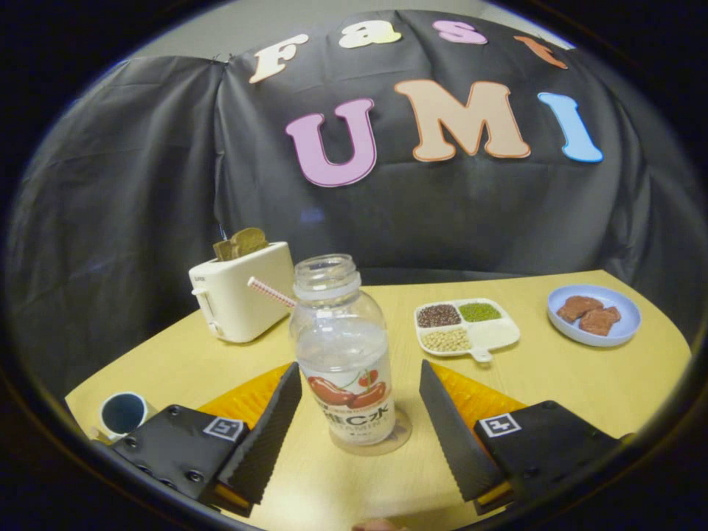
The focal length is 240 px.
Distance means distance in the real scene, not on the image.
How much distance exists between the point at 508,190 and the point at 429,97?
1.247 ft

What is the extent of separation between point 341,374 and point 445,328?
25.0 centimetres

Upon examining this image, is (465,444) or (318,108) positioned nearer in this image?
(465,444)

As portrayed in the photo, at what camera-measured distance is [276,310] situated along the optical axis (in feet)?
1.520

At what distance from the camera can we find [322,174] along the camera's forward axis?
715 mm

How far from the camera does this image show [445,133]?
0.531m

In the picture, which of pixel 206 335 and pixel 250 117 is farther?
pixel 250 117

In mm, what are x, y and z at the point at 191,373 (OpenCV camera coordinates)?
(-284, 208, 306)

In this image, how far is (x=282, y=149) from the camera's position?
2.467ft

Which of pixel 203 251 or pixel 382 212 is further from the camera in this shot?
pixel 203 251

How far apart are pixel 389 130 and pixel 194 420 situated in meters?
0.755

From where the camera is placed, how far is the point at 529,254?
54.0 centimetres

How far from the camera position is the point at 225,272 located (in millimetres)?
359

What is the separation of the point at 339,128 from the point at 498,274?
2.276 ft

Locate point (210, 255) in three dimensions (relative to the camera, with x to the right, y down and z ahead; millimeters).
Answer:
(-609, -54, 900)

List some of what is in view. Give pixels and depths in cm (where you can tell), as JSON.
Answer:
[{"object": "blue plate", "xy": [594, 314]}, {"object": "white toaster", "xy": [241, 291], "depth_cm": 38.5}, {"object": "striped straw", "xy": [271, 293], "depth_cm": 28.6}, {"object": "wooden table", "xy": [552, 384], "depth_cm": 16.6}, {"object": "white cup", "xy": [122, 412]}]

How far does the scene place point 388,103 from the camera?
55.8 centimetres

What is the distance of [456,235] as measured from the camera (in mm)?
617
